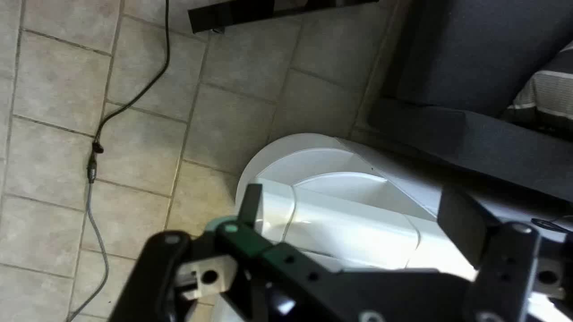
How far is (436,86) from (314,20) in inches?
21.85

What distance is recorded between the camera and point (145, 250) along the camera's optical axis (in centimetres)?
10.2

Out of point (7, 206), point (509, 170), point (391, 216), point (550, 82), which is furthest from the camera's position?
point (7, 206)

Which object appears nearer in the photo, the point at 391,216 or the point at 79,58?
the point at 391,216

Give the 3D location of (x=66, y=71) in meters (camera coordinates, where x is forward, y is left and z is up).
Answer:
(1.178, 0.795, 0.325)

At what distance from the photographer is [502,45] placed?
81.8 centimetres

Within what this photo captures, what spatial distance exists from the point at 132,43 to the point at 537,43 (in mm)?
1232

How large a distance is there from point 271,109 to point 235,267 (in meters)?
1.180

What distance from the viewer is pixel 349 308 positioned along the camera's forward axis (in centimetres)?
7.2

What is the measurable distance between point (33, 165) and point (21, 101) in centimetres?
24.2

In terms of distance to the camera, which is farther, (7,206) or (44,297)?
(44,297)

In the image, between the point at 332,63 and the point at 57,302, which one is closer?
the point at 332,63

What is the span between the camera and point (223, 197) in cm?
133.9

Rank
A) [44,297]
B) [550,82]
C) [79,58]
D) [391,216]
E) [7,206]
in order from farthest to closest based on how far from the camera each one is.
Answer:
[44,297], [7,206], [79,58], [550,82], [391,216]

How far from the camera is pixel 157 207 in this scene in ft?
4.350

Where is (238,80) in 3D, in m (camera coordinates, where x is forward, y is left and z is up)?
(1.228, 0.189, 0.306)

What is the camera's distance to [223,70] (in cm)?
121.5

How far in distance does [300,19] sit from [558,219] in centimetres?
97.4

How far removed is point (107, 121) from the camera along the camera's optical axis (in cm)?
122.9

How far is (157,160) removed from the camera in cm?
127.9

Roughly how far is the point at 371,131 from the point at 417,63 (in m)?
0.432

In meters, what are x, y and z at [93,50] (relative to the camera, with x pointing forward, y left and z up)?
(1.166, 0.692, 0.398)

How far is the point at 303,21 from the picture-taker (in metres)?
1.193
